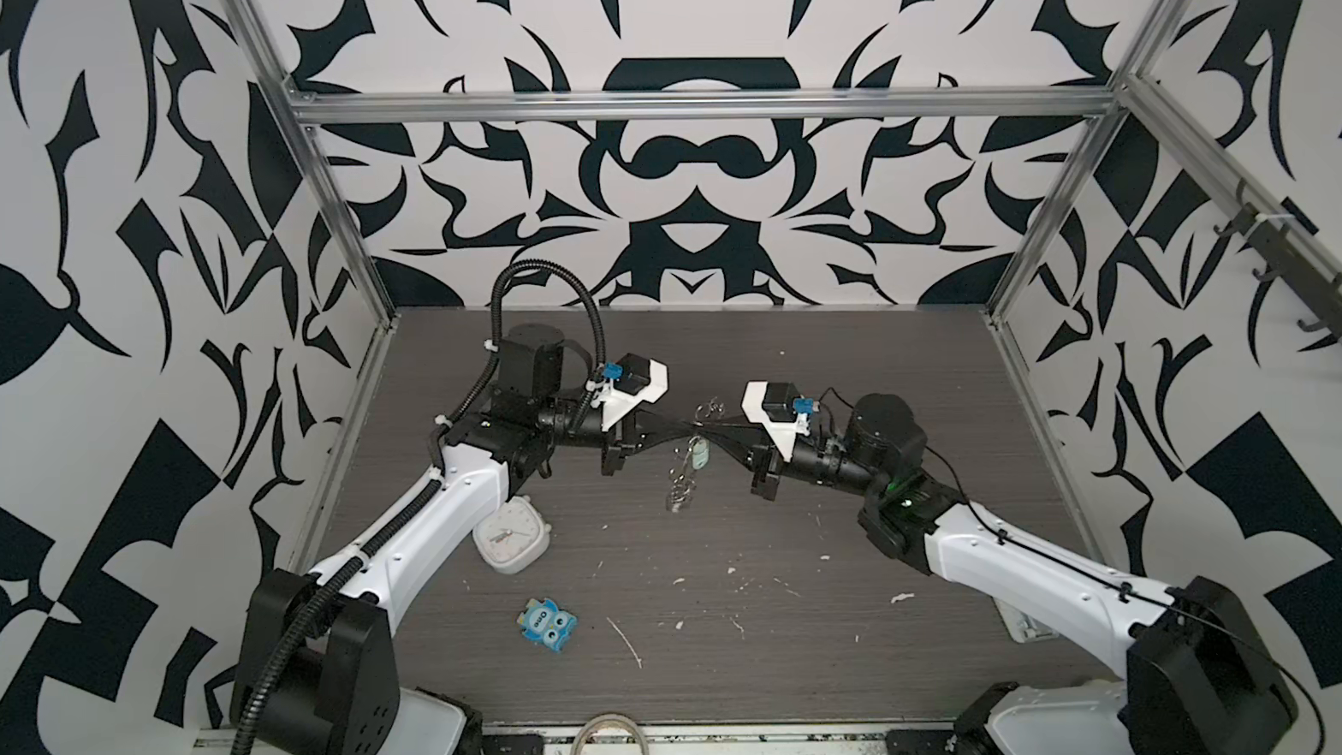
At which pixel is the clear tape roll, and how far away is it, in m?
(578, 747), 0.749 m
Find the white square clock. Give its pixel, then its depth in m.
(516, 541), 0.905 m
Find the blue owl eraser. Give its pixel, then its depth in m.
(544, 621), 0.850 m
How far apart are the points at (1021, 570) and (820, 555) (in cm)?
42.0
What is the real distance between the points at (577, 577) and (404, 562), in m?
0.458
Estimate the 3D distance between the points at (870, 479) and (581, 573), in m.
0.449
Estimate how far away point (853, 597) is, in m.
0.888
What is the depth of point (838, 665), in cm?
83.5
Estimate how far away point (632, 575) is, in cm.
90.8
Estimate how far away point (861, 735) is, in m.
0.789
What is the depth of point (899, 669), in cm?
83.3
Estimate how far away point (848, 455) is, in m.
0.637
